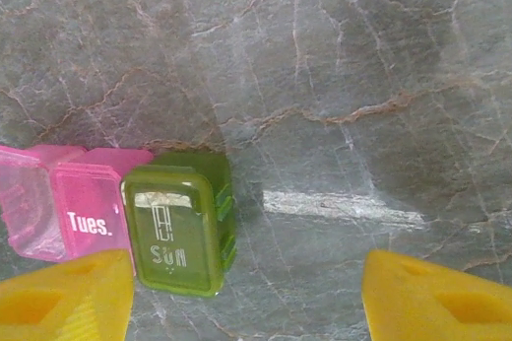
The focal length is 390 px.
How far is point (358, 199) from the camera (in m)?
0.117
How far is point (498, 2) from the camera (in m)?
0.092
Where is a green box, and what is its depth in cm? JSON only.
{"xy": [178, 200], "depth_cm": 10.9}
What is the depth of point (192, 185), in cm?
10.7
